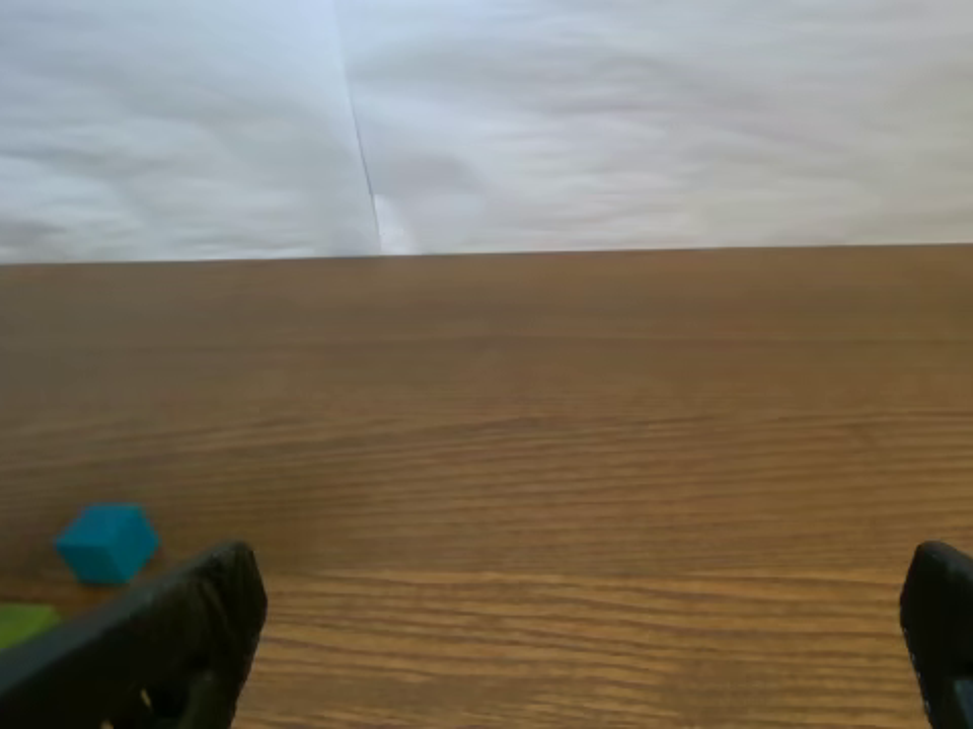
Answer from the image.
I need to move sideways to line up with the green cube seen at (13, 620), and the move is 231 mm to the left.
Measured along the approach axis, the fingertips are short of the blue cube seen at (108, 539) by 157 mm.
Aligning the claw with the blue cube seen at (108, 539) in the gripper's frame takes 225 mm to the left and 142 mm down.
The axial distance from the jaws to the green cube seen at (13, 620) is 109 mm.
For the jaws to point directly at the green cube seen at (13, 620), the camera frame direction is down.
